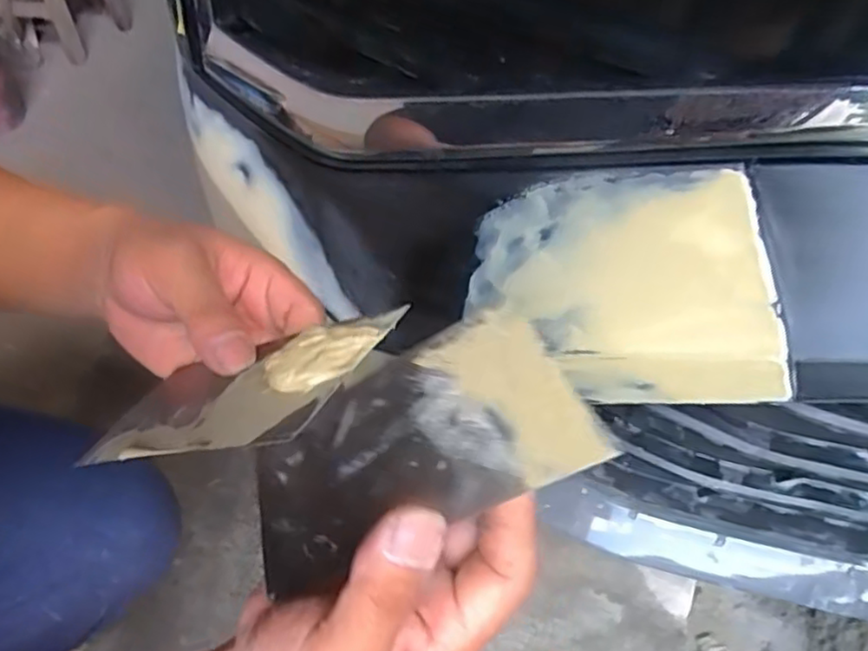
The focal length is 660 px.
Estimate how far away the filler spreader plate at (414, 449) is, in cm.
24.1
